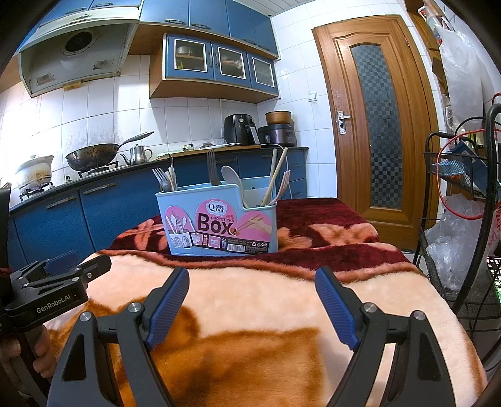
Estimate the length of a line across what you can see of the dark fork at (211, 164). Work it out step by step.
Physical size ~ 4.9 cm
Edge pixels: (209, 151), (216, 185)
Apparent size = sqrt((216 - 209)**2 + (185 - 151)**2) = 35 px
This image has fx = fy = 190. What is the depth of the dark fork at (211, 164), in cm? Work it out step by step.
Distance from the camera = focal length * physical size / apparent size = 190 * 4.9 / 35 = 26.6 cm
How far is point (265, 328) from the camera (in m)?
0.15
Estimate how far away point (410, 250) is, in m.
1.08
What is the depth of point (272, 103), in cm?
162.5
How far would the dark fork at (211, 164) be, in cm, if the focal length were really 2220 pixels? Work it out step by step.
Distance from the camera = focal length * physical size / apparent size = 2220 * 4.9 / 35 = 310.8 cm
